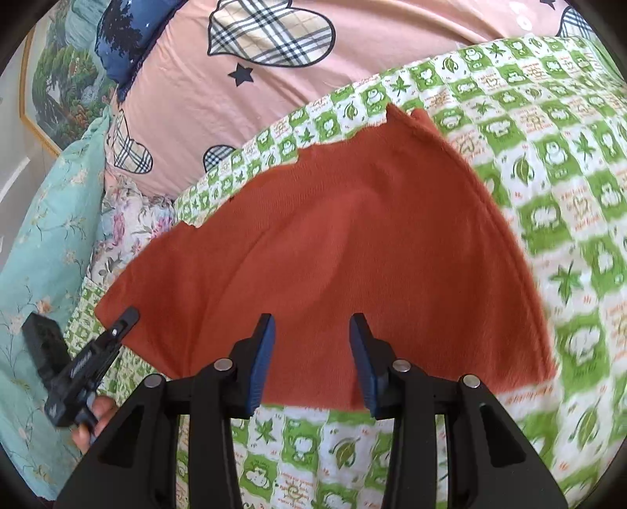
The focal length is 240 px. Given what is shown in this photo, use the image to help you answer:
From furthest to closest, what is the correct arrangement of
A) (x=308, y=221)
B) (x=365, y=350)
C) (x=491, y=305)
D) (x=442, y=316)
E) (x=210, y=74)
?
(x=210, y=74), (x=308, y=221), (x=442, y=316), (x=491, y=305), (x=365, y=350)

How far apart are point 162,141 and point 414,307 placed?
1.923 feet

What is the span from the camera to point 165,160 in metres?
0.487

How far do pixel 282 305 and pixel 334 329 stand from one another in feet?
0.201

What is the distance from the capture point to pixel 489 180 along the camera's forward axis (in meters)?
0.151

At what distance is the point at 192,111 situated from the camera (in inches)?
14.39

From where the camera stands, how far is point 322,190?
26.3cm

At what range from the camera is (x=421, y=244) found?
0.561 ft

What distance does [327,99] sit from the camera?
301 millimetres

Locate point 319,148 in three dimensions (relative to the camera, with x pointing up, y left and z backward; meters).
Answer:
(0.141, -0.011, -0.288)

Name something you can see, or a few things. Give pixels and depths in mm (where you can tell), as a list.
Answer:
- green-checked blanket (549, 176)
- pink quilt (255, 105): 356 mm

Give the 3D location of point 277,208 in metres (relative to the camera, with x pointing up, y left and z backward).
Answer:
(0.060, 0.040, -0.285)

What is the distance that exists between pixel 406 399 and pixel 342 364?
0.107 metres

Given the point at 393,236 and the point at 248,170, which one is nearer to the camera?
the point at 393,236

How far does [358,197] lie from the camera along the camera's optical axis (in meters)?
0.228

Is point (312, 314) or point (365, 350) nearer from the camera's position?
point (365, 350)

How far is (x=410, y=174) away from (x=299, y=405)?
0.219 metres

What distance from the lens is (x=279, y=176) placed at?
0.301m
